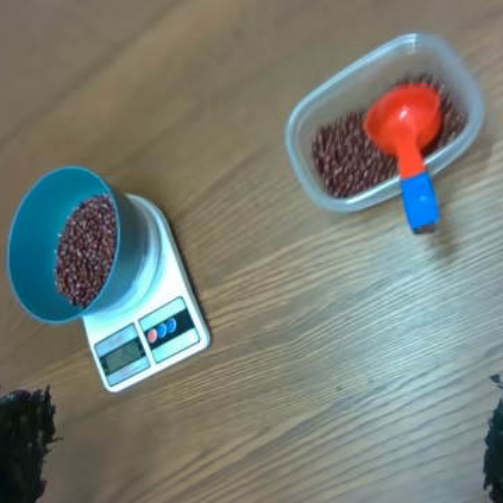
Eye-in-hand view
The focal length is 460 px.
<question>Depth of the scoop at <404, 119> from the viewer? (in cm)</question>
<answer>About 38.7 centimeters from the camera.</answer>
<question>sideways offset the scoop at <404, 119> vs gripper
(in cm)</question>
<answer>I'd say 10.9 centimeters to the right.</answer>
